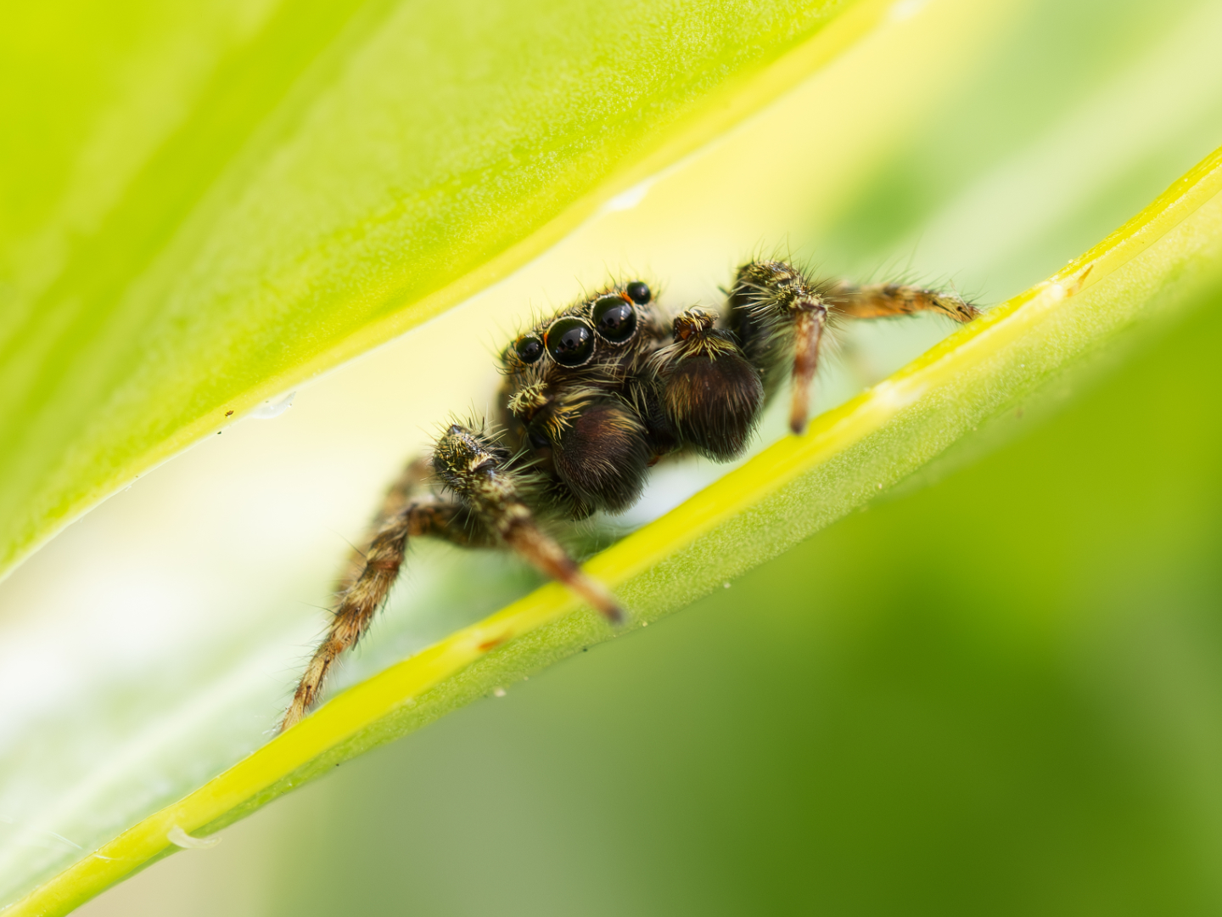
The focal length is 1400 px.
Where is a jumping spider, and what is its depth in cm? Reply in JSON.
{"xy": [605, 422], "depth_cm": 1.9}
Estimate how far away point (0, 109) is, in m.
0.011
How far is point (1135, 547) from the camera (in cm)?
2.0
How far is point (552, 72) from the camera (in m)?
0.012
